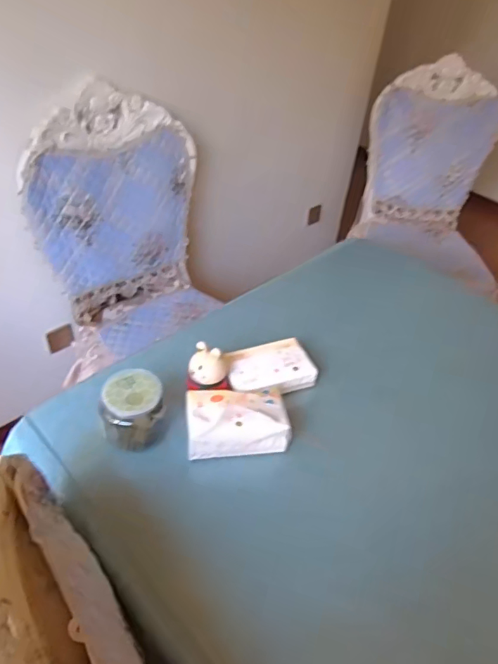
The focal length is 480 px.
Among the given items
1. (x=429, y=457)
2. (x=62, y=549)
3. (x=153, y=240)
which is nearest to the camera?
(x=62, y=549)

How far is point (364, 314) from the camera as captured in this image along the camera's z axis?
944mm

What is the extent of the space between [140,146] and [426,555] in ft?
3.880

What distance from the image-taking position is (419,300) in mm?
897

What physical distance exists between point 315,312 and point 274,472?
12.90 inches

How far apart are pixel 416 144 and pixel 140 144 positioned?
1182mm

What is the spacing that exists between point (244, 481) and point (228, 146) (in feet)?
4.084

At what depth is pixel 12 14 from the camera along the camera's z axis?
1.053 m

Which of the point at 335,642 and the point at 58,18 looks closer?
the point at 335,642

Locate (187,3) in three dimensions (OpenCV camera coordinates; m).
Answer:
(-0.171, -0.913, 1.341)

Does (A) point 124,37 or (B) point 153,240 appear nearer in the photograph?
(A) point 124,37

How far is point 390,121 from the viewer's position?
6.197ft

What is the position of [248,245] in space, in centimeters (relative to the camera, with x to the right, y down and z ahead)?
(-0.2, -37.0, 207.1)

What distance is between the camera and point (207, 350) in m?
0.807

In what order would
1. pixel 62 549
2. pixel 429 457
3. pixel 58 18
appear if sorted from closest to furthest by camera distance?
pixel 62 549
pixel 429 457
pixel 58 18

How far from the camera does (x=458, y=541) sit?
764 mm

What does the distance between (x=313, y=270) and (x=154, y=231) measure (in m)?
0.642

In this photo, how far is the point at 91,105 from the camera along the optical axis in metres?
1.238

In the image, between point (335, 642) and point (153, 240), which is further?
point (153, 240)

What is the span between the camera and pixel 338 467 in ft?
2.910

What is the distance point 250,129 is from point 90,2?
694mm

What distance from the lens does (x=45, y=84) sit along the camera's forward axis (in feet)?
3.762

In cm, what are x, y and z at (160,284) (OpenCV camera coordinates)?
(-29.1, -15.6, 159.2)
